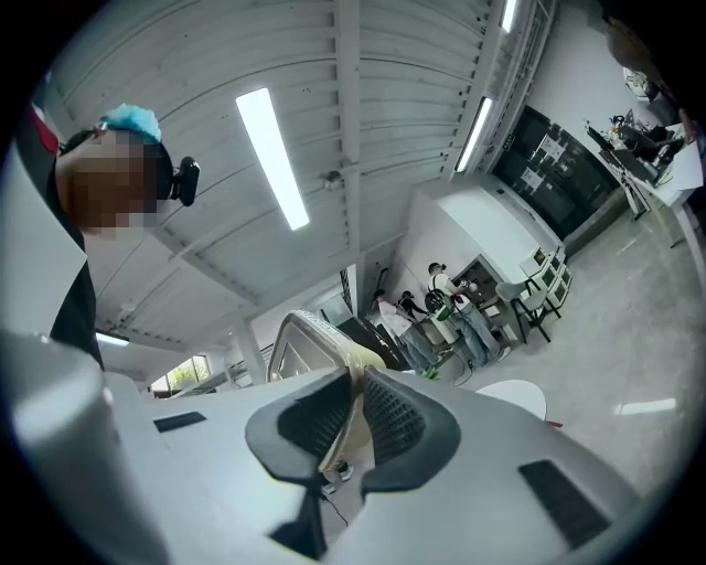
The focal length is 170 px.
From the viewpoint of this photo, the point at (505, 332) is 1.98m away.
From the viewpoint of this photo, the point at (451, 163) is 2.55m away.
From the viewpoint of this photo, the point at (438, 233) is 2.87m away.
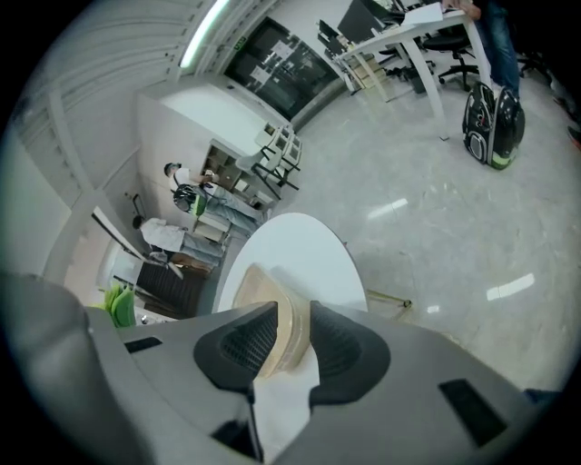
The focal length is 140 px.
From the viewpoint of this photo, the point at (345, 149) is 1.55m away.
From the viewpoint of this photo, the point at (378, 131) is 1.22m away.
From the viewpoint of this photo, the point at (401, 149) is 0.93m away.
